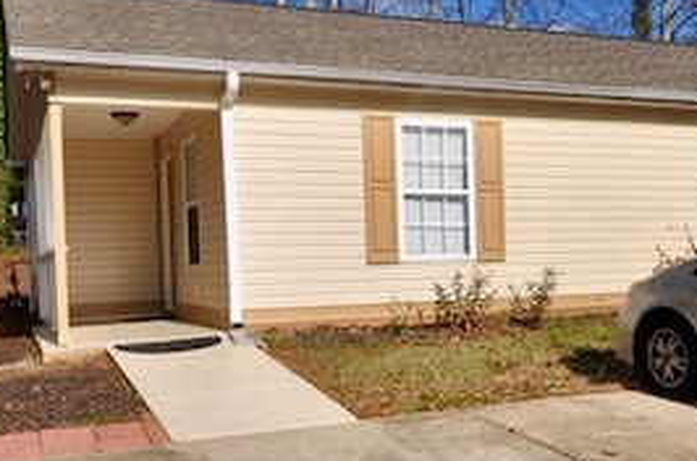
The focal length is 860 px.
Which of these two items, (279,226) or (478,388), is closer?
(478,388)

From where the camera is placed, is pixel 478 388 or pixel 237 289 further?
pixel 237 289

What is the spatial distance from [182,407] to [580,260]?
20.7 feet

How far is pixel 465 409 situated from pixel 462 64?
593cm

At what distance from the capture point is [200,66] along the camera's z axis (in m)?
8.96

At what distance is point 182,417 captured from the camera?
5.81 m

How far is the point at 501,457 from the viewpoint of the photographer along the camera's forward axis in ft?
15.4

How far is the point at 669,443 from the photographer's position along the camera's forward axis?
4.82m

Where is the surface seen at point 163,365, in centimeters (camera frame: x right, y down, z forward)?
(-160, 120, 770)

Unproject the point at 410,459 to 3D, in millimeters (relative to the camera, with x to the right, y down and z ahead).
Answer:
(349, 1278, 4716)

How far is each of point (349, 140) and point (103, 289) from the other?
16.3 feet

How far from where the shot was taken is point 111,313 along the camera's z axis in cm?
1267

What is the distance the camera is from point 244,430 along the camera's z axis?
5.45m

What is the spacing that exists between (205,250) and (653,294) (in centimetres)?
572

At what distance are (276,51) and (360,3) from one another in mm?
16540

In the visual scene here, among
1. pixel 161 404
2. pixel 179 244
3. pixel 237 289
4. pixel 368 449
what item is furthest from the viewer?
pixel 179 244

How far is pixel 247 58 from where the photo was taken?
9.32 metres

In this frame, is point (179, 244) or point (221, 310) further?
point (179, 244)

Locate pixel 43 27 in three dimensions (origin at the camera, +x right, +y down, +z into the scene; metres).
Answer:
(-3.07, -2.05, 9.20)

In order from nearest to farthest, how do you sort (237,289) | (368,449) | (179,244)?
(368,449), (237,289), (179,244)

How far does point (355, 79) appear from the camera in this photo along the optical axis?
9.52 metres

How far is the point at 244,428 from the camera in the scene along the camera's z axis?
551 centimetres

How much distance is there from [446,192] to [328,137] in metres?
1.55
